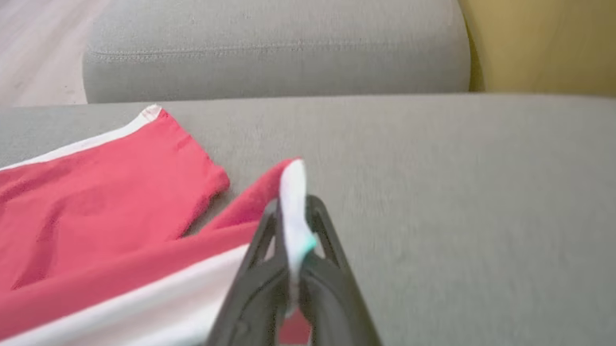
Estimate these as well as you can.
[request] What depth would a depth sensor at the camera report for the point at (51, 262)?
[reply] 9.5 inches
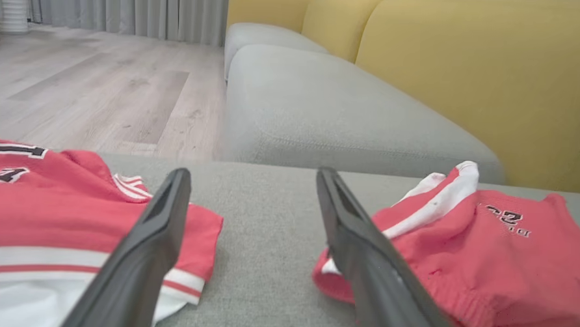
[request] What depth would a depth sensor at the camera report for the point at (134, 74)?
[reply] 74.2 inches
